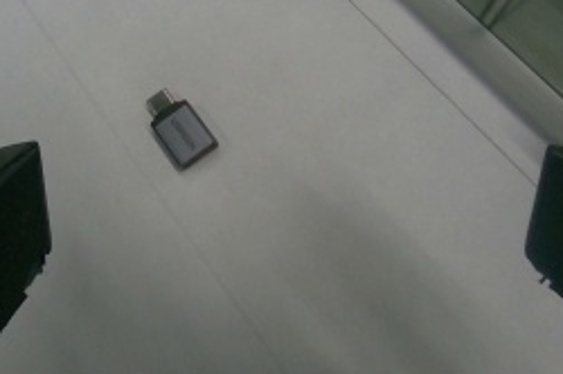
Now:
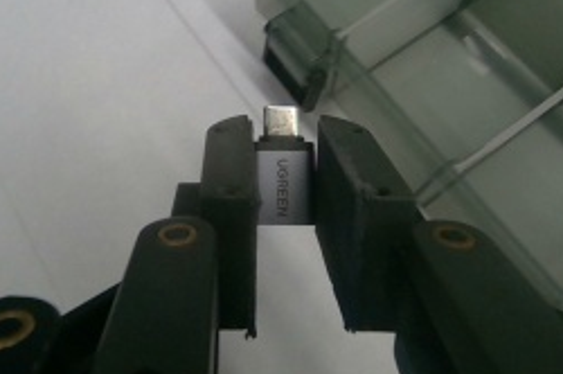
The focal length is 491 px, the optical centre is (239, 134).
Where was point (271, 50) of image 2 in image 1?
out of view
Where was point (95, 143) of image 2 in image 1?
out of view
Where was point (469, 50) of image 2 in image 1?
out of view
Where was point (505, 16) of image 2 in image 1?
out of view
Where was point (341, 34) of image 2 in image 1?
out of view
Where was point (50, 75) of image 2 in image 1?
out of view
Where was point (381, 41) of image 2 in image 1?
out of view
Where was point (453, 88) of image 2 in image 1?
out of view
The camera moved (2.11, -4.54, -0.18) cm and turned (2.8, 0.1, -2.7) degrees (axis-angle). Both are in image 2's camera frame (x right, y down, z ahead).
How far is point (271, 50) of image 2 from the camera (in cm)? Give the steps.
In image 1: out of view, so can't triangulate
Depth ~ 16.8 cm
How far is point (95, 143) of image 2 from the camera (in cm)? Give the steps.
In image 1: out of view, so can't triangulate
Depth ~ 18.3 cm
